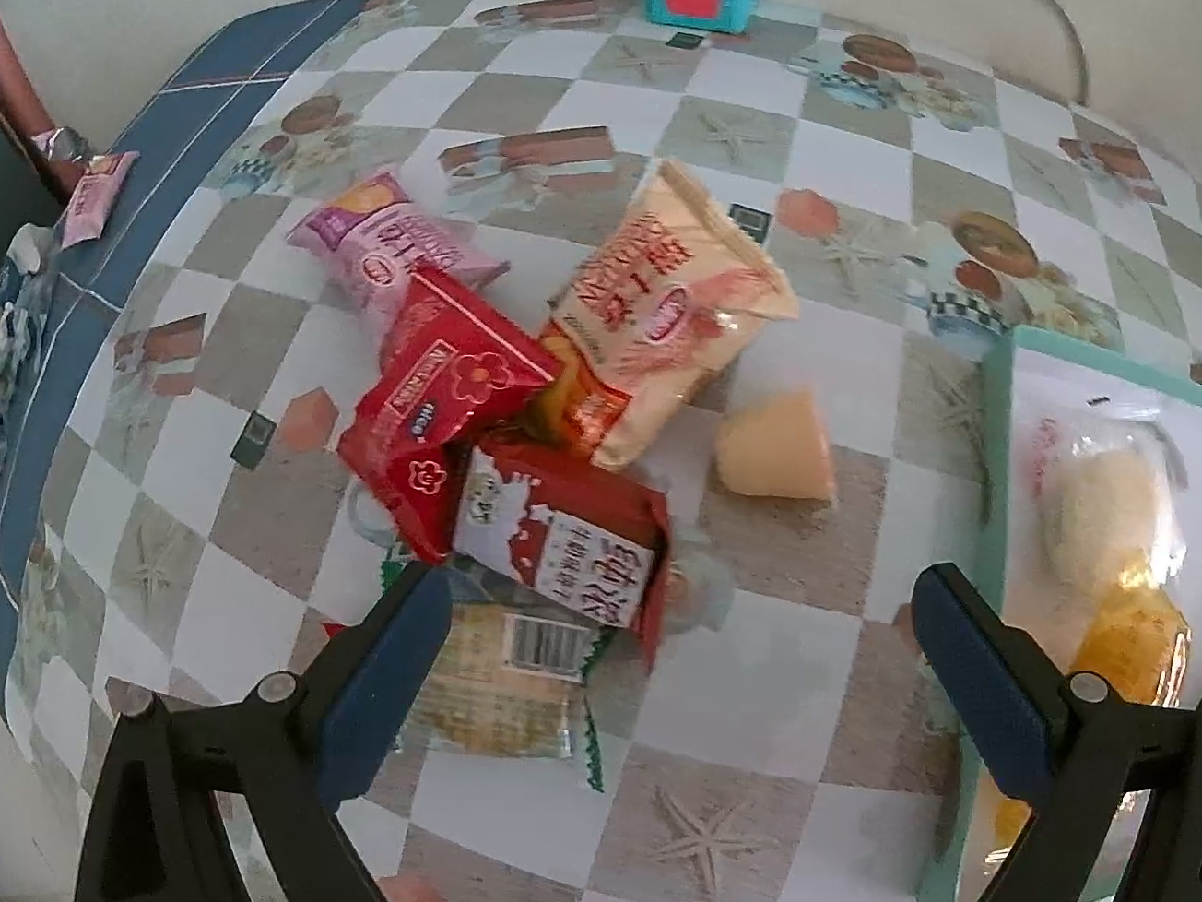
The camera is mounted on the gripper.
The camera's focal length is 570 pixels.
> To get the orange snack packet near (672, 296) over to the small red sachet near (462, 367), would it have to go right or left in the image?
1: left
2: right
1
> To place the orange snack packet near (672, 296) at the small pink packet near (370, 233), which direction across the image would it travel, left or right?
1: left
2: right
1
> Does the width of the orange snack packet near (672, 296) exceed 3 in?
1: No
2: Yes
1
